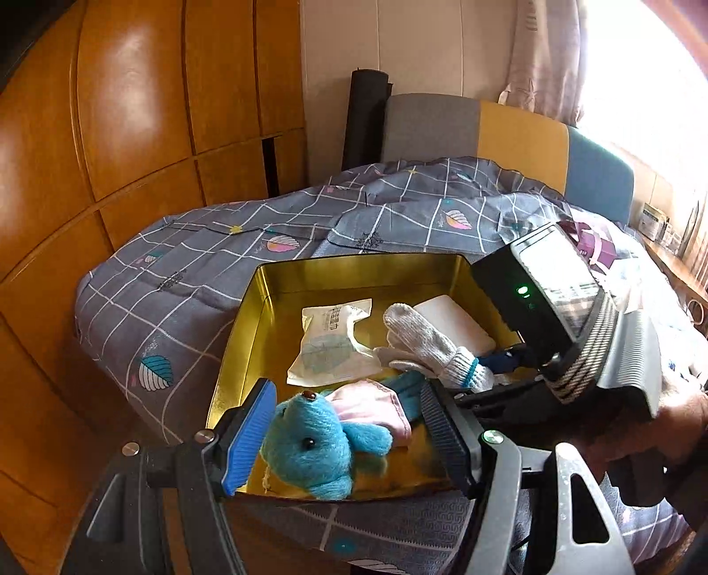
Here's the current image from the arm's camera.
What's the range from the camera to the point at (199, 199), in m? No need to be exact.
Looking through the camera, the point at (199, 199) is about 0.80 m away.
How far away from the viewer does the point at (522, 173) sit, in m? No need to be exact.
Along the camera's viewing axis, the point at (522, 173) is 0.78 m out.
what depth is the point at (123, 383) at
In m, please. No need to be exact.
The point at (123, 383) appears at a camera distance of 0.27 m.
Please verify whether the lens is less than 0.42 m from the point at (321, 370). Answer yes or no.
Yes
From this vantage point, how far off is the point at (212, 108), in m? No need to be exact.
The point at (212, 108) has a depth from the camera of 0.67 m.
